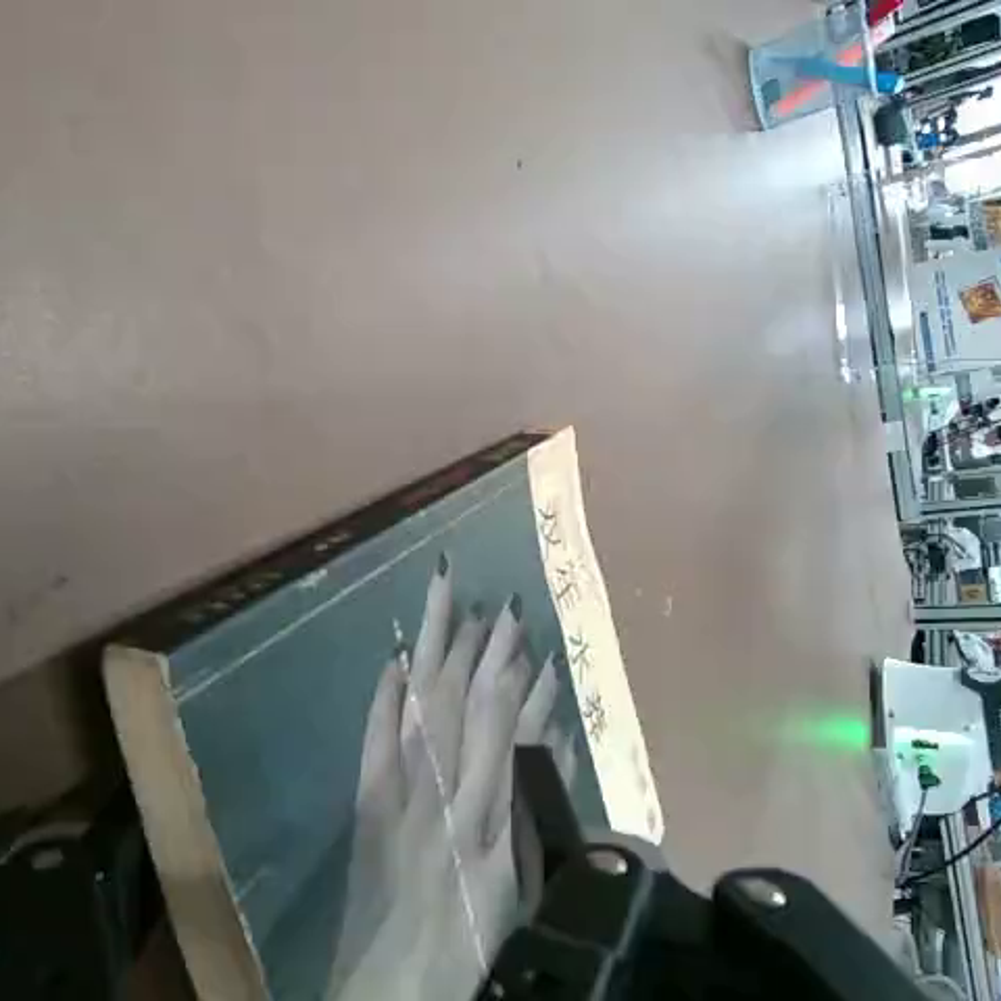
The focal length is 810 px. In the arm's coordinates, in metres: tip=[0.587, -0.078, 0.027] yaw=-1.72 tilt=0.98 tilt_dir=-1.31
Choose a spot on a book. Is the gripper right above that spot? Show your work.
Book: at (376, 774)
Where the gripper would land: (355, 774)
Error right in the image ≈ 0.007 m
Error up in the image ≈ -0.001 m
Image right, in the arm's axes = (cos(yaw), sin(yaw)) = (cos(-1.72), sin(-1.72)) = (-0.149, -0.989)
Image up, in the arm's axes = (-sin(yaw), cos(yaw)) = (0.989, -0.149)
Move = error right · image right + error up · image up = 0.007 · (-0.149, -0.989) + (-0.001) · (0.989, -0.149) = (-0.002, -0.007) m
New position = tip + move = (0.587, -0.078) + (-0.002, -0.007) = (0.585, -0.085) m
Length of the move = √((-0.002)² + (-0.007)²) = 0.007 m
Lined up (within 0.02 m)? 0.007 < 0.02, so yes
